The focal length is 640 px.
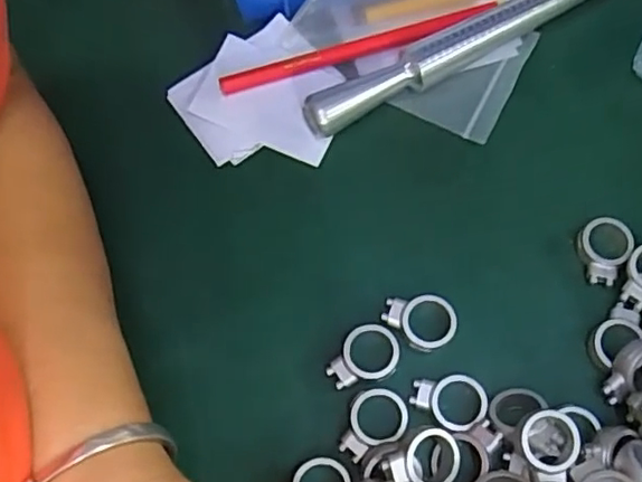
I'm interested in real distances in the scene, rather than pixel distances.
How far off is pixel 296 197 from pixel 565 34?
17.9cm

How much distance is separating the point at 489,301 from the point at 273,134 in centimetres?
14.1

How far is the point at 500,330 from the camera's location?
11.72 inches

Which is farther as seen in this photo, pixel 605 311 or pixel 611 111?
pixel 611 111

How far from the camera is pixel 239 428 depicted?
0.929 ft

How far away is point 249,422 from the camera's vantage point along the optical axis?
285 millimetres

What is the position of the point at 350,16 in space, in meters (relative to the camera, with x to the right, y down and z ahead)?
(0.017, -0.122, 0.360)

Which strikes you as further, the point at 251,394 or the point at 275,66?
the point at 275,66

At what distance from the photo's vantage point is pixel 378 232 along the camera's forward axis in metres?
0.324

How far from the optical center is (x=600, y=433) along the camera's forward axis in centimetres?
26.4

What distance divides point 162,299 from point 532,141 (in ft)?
0.684

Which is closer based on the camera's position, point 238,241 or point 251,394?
point 251,394

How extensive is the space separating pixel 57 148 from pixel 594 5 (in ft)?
0.972

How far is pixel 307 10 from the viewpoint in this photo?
0.346m

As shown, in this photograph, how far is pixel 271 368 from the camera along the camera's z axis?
297 millimetres

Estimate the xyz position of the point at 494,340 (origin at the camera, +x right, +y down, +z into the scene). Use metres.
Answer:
(0.083, 0.047, 0.295)

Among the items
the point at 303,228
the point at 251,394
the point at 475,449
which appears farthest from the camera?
the point at 303,228

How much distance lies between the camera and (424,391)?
0.281 m

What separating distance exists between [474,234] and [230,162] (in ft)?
0.430

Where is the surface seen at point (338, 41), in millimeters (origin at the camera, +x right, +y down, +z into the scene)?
(10, -108, 359)

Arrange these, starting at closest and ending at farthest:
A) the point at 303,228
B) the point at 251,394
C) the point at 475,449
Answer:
1. the point at 475,449
2. the point at 251,394
3. the point at 303,228

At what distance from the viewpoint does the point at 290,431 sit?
280 mm
